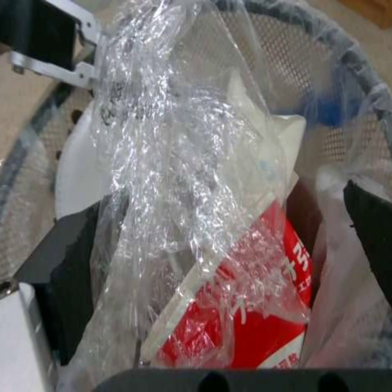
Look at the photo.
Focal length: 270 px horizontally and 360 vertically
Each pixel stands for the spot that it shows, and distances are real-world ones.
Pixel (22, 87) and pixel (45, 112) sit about 0.858 m from each other.
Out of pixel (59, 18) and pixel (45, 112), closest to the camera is pixel (59, 18).
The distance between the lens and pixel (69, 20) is 0.168 m.
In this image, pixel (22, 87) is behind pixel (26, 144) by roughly 0.705 m.
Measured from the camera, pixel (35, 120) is 0.189 m away.
